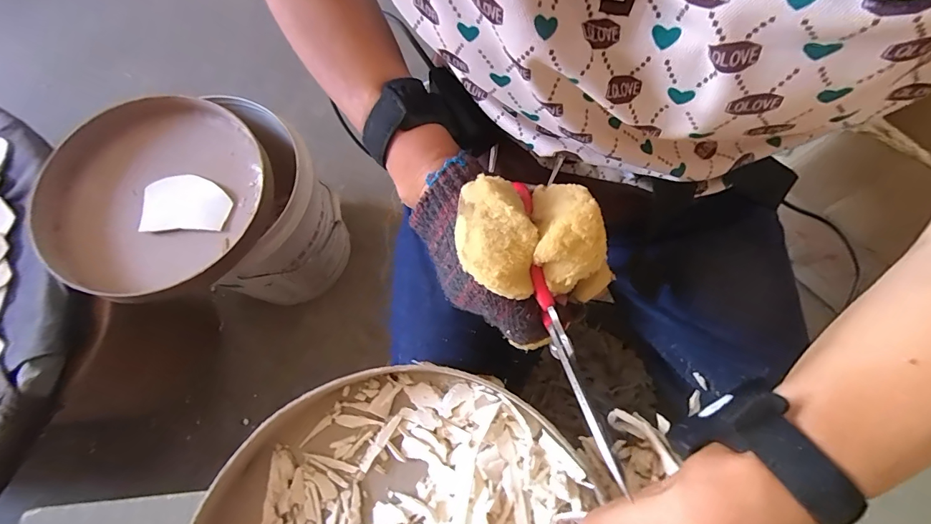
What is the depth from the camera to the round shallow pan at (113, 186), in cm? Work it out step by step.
Opposite edges: (31, 199), (271, 199)
Physical size across the view ≈ 33.5 cm
Size in pixels = 271 − 31 = 240 px
Focal length ≈ 420 px
Depth = focal length × physical size ÷ size in pixels = 420 × 33.5 ÷ 240 = 58.6 cm
